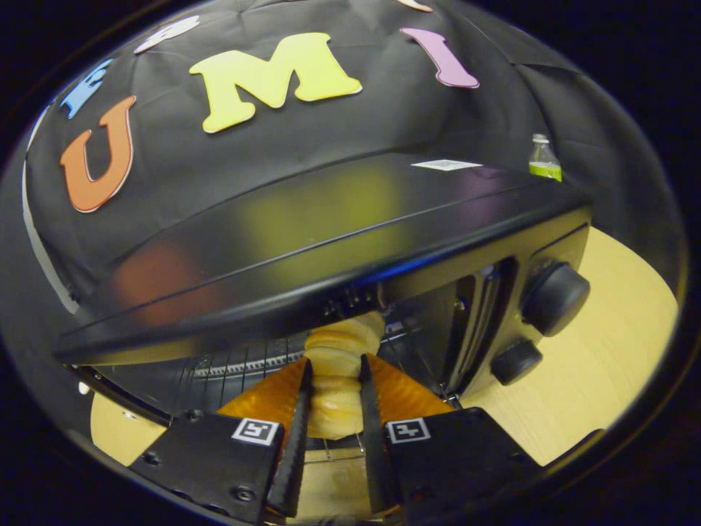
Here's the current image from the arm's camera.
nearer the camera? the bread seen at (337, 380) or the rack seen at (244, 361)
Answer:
The bread
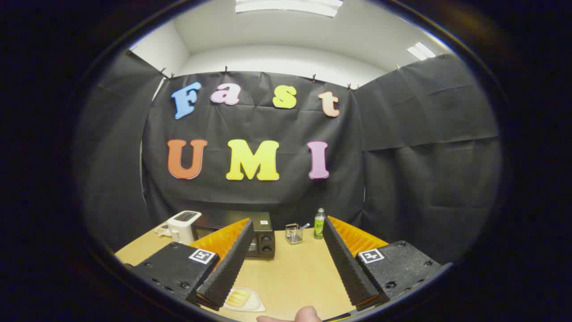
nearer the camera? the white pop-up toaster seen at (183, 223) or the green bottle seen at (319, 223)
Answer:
The white pop-up toaster
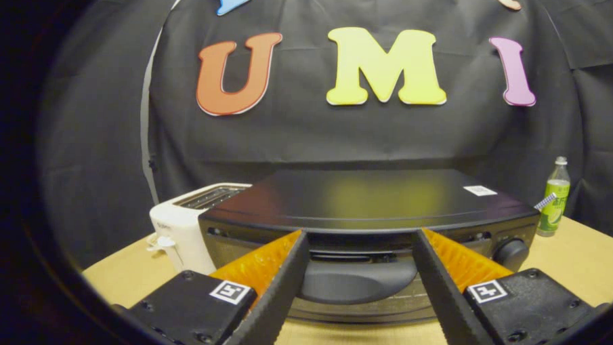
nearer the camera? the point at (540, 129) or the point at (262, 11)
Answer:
The point at (540, 129)
